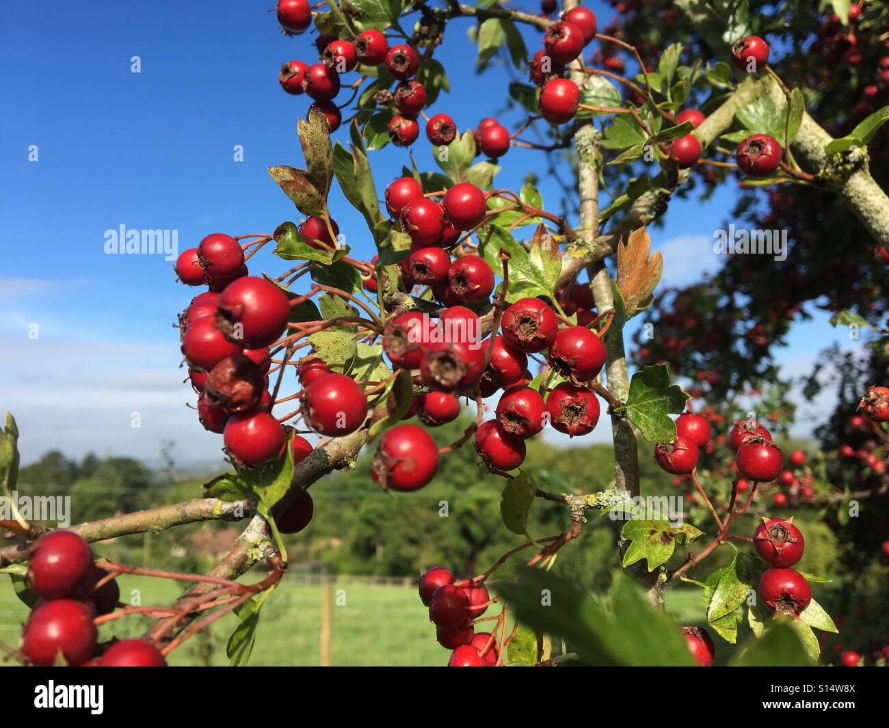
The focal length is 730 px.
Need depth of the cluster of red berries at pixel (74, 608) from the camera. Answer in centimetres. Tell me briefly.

The cluster of red berries at pixel (74, 608) sits about 9.8 centimetres away.

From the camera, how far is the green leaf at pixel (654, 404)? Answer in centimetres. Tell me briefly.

Roughly 14.5 centimetres from the viewpoint.

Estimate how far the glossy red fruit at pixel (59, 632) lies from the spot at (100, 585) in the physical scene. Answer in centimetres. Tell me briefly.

Approximately 1.1 centimetres.

